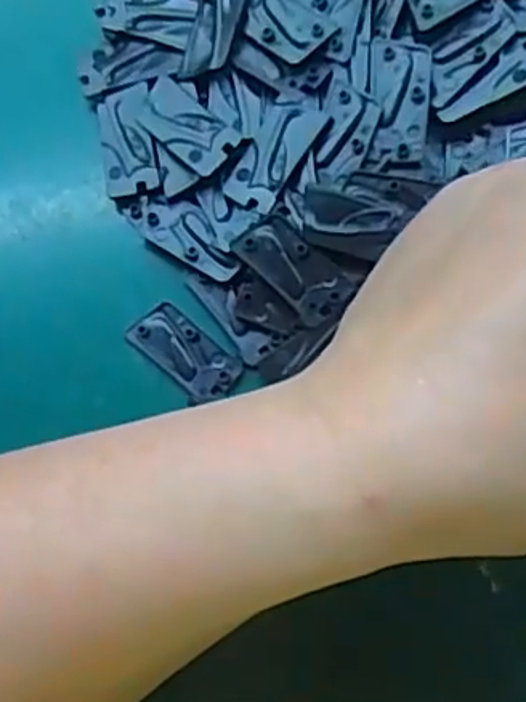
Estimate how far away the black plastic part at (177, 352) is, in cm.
26.7
